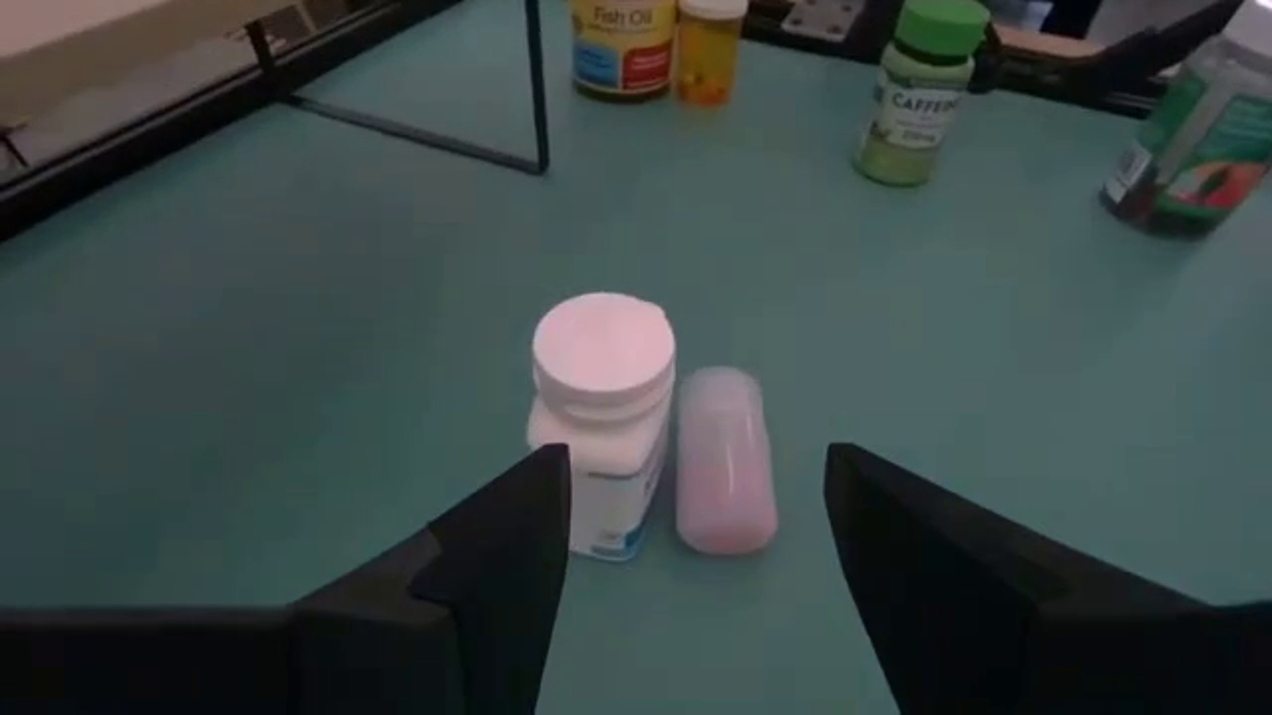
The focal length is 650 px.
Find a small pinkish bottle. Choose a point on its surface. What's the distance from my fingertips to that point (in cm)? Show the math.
Where the fingertips would meet: at (701, 476), depth ≈ 11.0 cm
Small pinkish bottle: at (724, 461), depth ≈ 21.0 cm
Ahead = object depth - fingertip depth = 21.0 - 11.0 = 10.0 cm
Right of the fingertips ≈ 1.7 cm
Down from the fingertips ≈ 1.3 cm
Total distance = √(ahead² + right² + down²) = √(10.0² + 1.7² + 1.3²) = 10.2 cm
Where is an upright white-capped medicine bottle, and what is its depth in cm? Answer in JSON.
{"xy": [603, 416], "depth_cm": 16.9}
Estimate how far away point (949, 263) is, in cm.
33.7
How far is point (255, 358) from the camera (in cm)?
27.0
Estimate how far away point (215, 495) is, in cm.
22.6
